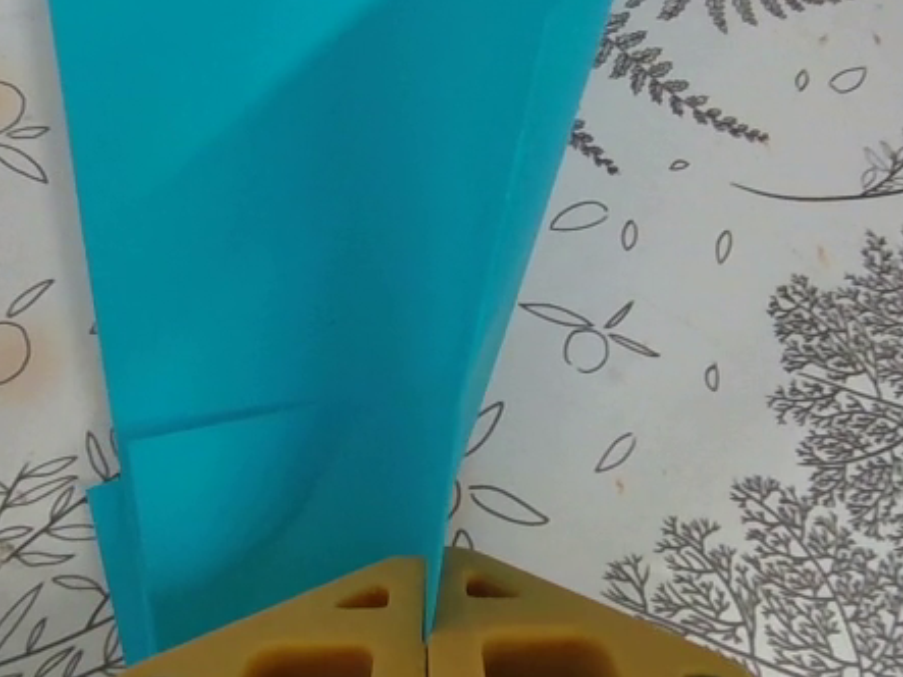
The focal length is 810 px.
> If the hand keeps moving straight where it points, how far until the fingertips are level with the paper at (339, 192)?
The gripper's remaining advance to be level with the paper at (339, 192) is 0.035 metres.
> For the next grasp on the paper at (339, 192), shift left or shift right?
Compared with the jaws, the paper at (339, 192) is off to the left.
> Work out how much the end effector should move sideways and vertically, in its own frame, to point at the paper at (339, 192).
Aligning the claw with the paper at (339, 192) in gripper coordinates takes 0.012 metres left and 0.037 metres up.
